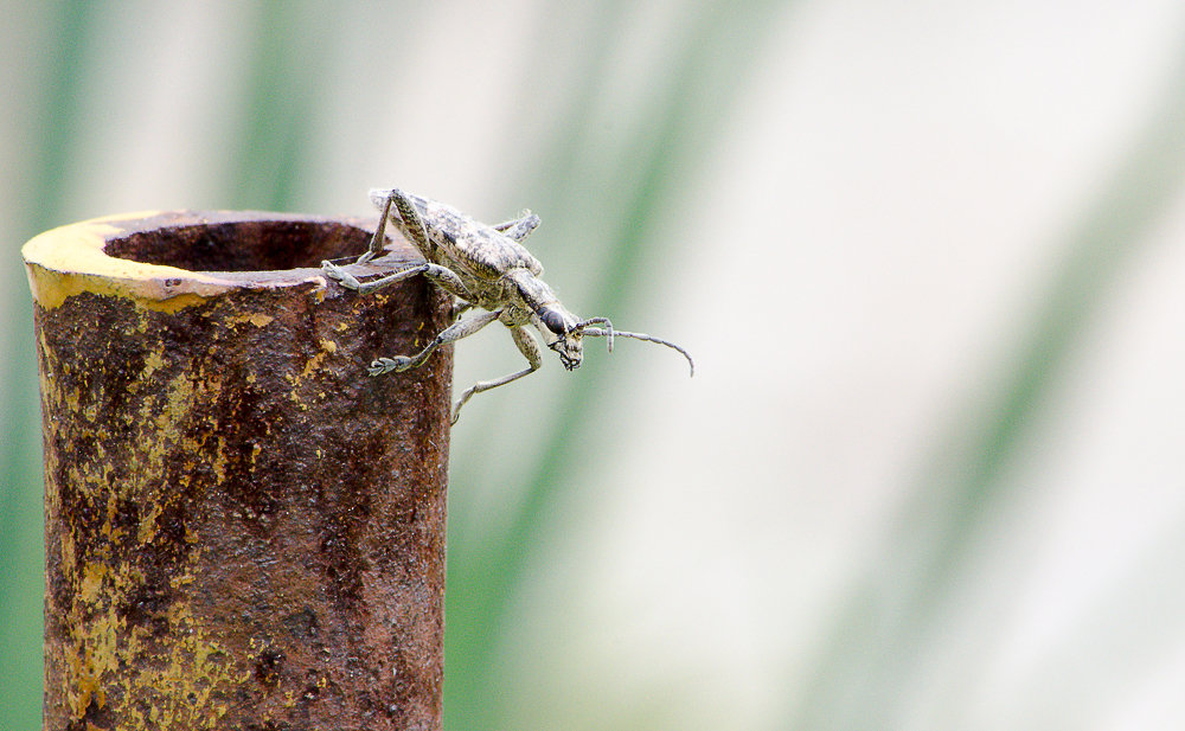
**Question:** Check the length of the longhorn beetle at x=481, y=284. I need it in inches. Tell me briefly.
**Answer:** Maybe 0.9 inches.

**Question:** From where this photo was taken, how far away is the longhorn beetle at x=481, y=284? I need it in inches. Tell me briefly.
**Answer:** About 4.8 inches from the camera.

